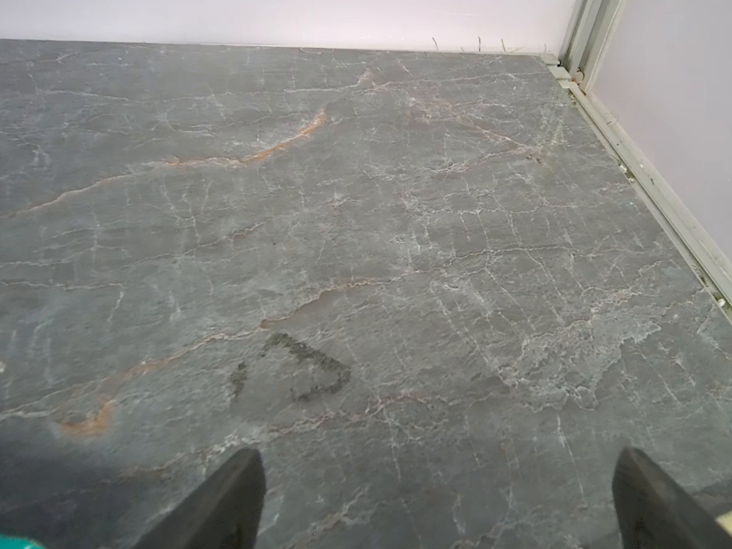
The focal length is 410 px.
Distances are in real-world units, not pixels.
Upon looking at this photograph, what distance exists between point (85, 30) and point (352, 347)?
14.87 inches

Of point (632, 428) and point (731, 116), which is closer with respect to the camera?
point (632, 428)

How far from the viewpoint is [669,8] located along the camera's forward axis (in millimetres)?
297

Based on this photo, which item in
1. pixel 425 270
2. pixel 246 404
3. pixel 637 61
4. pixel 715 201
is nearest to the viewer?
pixel 246 404

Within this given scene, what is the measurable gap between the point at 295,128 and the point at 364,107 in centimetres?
5.7

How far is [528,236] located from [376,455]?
145 mm

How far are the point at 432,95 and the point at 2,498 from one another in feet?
1.042

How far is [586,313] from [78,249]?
0.265 m

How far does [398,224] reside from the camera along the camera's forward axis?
0.244 metres

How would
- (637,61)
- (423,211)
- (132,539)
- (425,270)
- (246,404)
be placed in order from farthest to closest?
(637,61)
(423,211)
(425,270)
(246,404)
(132,539)

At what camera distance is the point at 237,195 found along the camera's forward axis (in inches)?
10.22

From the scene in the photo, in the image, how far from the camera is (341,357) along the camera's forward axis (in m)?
0.196

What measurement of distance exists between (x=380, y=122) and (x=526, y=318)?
17.9cm

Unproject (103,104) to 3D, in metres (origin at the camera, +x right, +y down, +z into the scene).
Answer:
(-0.179, -0.113, 0.314)

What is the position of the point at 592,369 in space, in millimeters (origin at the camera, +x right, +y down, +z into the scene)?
(111, 43, 187)

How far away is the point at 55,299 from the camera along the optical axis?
0.720 ft

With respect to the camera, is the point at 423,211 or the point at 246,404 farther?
the point at 423,211

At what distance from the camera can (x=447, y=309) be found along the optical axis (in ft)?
0.687

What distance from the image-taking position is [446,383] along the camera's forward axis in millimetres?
187

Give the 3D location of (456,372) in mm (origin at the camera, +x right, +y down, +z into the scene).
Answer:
(44, 42, 190)

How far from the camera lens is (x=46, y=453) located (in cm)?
17.8

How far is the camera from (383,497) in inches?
6.39

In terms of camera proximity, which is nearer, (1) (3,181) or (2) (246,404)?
(2) (246,404)
